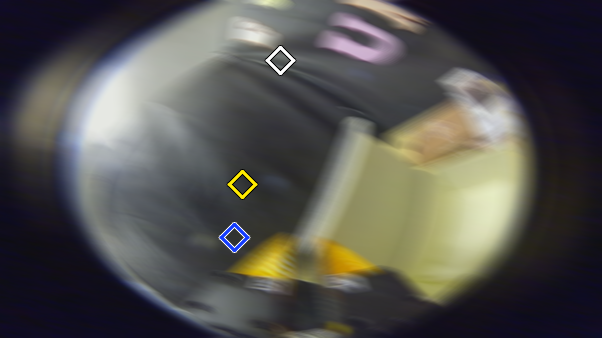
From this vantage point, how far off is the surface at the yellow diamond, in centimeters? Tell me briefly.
Depth: 57.4 cm.

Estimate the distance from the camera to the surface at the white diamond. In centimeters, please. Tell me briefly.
67.7 cm from the camera.

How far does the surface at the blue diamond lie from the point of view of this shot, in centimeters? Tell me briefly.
Close to 51.2 cm.

